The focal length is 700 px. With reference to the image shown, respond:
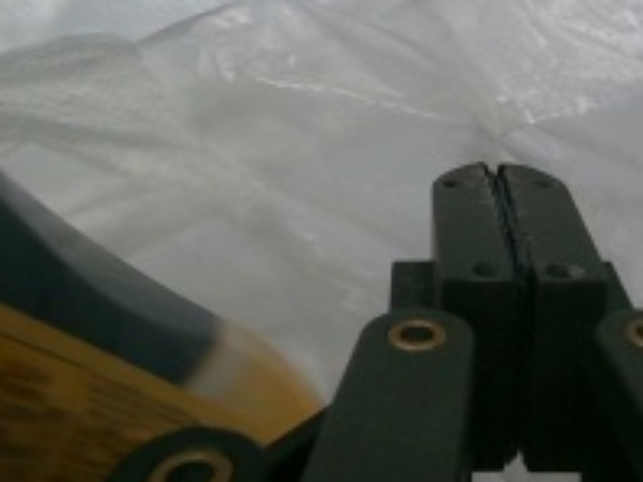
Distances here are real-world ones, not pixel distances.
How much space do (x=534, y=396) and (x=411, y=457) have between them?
0.028 metres

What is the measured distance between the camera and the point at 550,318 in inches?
3.03

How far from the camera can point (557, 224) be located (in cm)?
9.0

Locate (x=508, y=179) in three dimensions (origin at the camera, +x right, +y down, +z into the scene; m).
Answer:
(0.031, -0.010, 0.111)

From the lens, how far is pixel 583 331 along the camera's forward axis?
0.252ft

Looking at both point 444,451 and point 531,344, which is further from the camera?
point 531,344

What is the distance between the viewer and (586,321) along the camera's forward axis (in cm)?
7.7

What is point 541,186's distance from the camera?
10.6cm

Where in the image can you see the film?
[612,24]

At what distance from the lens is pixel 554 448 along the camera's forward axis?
0.080 meters

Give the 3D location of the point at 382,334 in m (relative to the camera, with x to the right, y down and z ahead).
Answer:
(0.007, 0.010, 0.074)

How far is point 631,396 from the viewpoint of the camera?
6.1 cm

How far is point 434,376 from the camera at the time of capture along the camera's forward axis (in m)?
0.067

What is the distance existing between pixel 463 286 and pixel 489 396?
0.045ft
